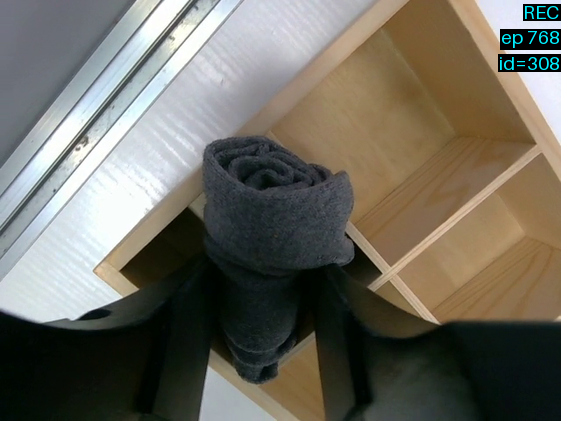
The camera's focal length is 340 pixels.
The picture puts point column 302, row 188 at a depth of 111 mm.
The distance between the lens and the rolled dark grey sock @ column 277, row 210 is 104 mm.
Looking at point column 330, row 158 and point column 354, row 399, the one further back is point column 330, row 158.
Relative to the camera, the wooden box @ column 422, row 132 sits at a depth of 170 mm.
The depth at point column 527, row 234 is 187 mm.
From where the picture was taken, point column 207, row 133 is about 163 mm away.
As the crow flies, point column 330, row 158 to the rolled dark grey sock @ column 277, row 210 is 75 mm.
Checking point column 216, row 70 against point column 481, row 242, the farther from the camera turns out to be point column 481, row 242.
